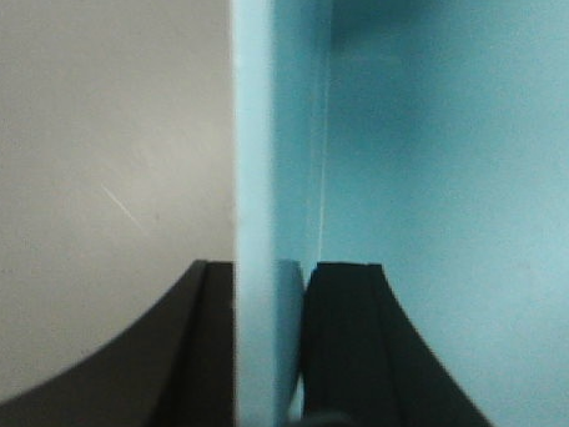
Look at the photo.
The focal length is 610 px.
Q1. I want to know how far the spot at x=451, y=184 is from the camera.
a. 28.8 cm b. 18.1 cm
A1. b. 18.1 cm

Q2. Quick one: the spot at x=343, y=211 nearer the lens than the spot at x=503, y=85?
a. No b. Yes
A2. a. No

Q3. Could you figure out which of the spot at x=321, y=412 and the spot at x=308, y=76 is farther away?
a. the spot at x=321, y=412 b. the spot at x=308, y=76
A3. b. the spot at x=308, y=76

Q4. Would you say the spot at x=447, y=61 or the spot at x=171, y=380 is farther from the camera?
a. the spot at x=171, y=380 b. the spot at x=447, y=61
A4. b. the spot at x=447, y=61

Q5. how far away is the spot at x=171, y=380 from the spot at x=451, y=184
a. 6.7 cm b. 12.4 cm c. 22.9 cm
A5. b. 12.4 cm

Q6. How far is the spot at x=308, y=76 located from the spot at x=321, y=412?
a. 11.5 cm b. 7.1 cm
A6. a. 11.5 cm

